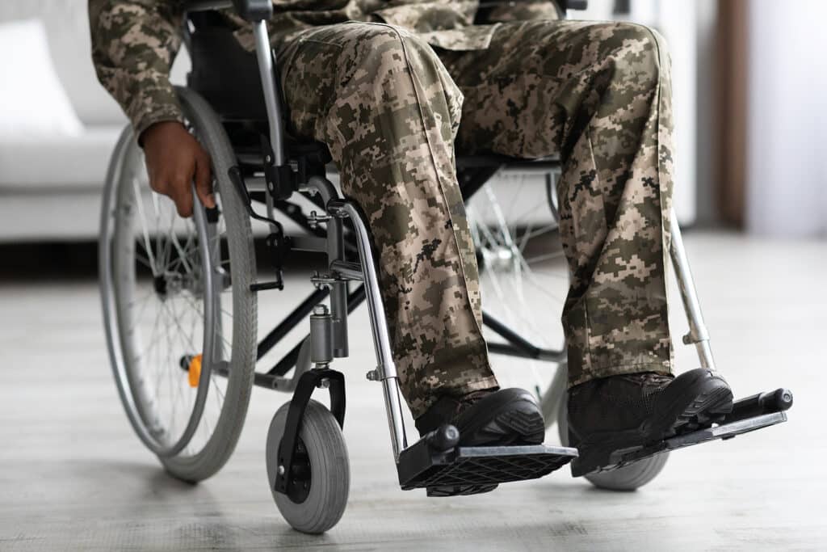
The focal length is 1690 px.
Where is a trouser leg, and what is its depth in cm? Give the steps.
Location: (400, 192)
Opposite edges: (347, 23), (459, 393)
Size in pixels = sqrt((459 - 347)^2 + (393 - 23)^2) = 387 px
Real size ≈ 50.9 cm
Distance from the camera = focal length * real size / size in pixels = 1690 * 50.9 / 387 = 222.3 cm
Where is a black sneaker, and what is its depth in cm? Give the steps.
Location: (641, 413)
Opposite edges: (570, 433), (728, 388)
Size in pixels = sqrt((728 - 570)^2 + (433 - 388)^2) = 164 px
Real size ≈ 22.1 cm
Distance from the camera = focal length * real size / size in pixels = 1690 * 22.1 / 164 = 227.7 cm
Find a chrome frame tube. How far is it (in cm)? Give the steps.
Location: (377, 326)
Opposite edges: (350, 202), (397, 460)
Size in pixels = sqrt((397 - 350)^2 + (460 - 202)^2) = 262 px
Real size ≈ 34.0 cm
Distance from the camera = focal length * real size / size in pixels = 1690 * 34.0 / 262 = 219.3 cm
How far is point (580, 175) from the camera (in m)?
2.369
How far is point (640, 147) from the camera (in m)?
2.341
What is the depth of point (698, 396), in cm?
217.8
